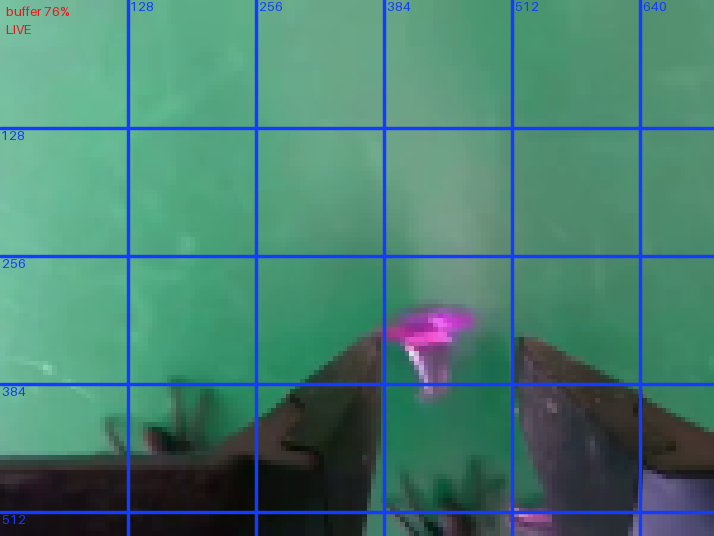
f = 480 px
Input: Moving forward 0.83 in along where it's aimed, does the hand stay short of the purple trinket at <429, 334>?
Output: No
